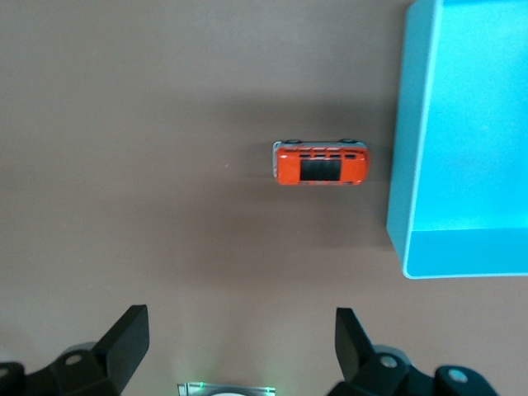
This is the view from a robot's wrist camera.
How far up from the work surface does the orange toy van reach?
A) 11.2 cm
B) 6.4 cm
B
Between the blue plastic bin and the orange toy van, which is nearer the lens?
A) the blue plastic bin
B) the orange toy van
B
